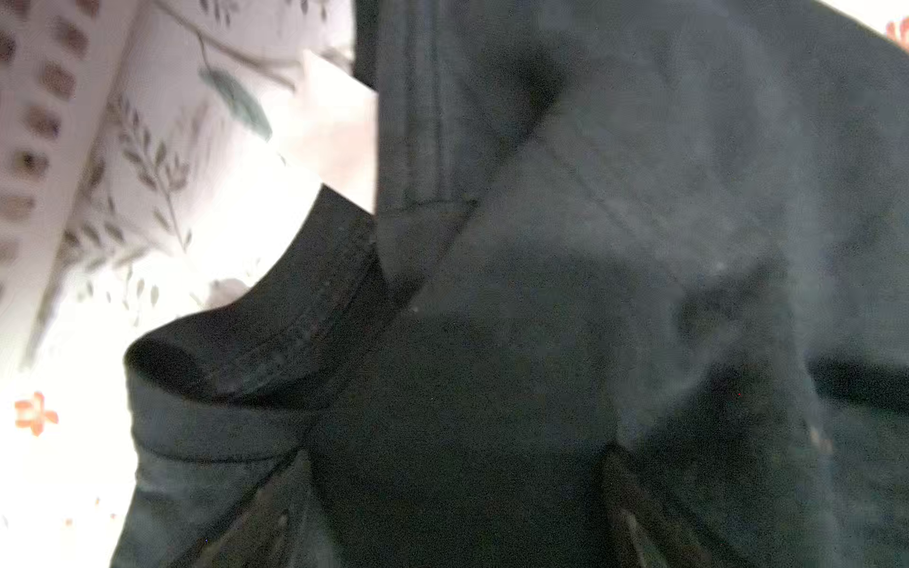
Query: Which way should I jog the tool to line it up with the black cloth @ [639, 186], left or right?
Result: Hmm, right.
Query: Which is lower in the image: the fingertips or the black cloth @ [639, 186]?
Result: The fingertips are lower in the image.
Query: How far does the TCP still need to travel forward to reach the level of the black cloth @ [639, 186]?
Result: The black cloth @ [639, 186]: 0.022 meters.
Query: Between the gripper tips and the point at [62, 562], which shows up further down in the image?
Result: In the image, the point at [62, 562] appears further down.
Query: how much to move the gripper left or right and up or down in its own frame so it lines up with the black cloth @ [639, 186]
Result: Go 0.049 meters to the right and 0.072 meters up.
